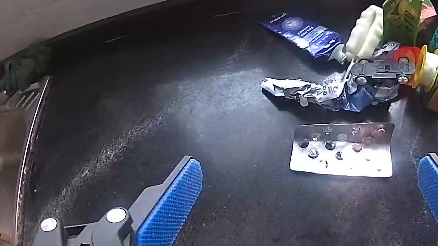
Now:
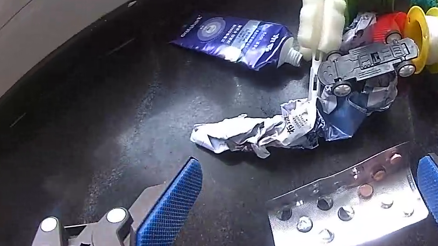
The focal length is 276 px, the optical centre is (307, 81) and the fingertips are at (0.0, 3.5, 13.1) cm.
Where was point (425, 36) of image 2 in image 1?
[423, 65]
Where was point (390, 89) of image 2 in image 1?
[391, 90]
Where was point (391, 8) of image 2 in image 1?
[412, 43]
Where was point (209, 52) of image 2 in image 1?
[287, 37]
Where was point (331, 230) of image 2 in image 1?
[328, 162]
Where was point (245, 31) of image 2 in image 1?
[314, 32]
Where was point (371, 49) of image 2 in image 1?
[387, 62]
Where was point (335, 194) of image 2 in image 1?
[338, 142]
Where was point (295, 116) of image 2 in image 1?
[330, 86]
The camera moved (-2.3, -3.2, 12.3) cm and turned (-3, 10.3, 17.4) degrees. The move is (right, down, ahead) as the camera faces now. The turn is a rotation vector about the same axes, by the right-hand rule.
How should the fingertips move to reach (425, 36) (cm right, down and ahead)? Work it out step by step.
Same point in image 1: (423, 65)
Lens distortion: noticeable, but triangulation still works here
Without the rotation = (423, 65) rotated by (3, -10.3, -17.4) degrees = (358, 27)
Parallax in x = 358 - 425 = -67 px
Pixels from centre = 358 - 307 = 51 px
Depth = (focal length * move right - pixels from centre * move ahead) / parallax = (276 * (-2.3) - 51 * 12.3) / (-67) = (-634.8 - 627.3) / (-67) = -1262.1 / (-67) = 18.8 cm
Right of the camera: about 8.7 cm
Down from the camera: about -3.3 cm
From the fingertips = (right, down, depth) - fingertips = (8.7, -3.3, 18.8) - (0.0, 3.5, 13.1) = (8.7, -6.8, 5.7) cm
Would the fingertips close on that exact spot? no
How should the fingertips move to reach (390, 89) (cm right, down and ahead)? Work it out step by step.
Same point in image 1: (391, 90)
Lens distortion: small
Without the rotation = (391, 90) rotated by (3, -10.3, -17.4) degrees = (337, 58)
Parallax in x = 337 - 390 = -53 px
Pixels from centre = 337 - 307 = 30 px
Depth = (focal length * move right - pixels from centre * move ahead) / parallax = (276 * (-2.3) - 30 * 12.3) / (-53) = (-634.8 - 369) / (-53) = -1003.8 / (-53) = 18.9 cm
Right of the camera = (x - centre x) * depth / focal length = (390 - 307) * 18.9 / 276 = 5.7 cm
Down from the camera = (y - centre y) * depth / focal length = (89 - 81) * 18.9 / 276 = 0.5 cm
From the fingertips = (right, down, depth) - fingertips = (5.7, 0.5, 18.9) - (0.0, 3.5, 13.1) = (5.7, -3.0, 5.8) cm
Would the fingertips close on that exact spot? no
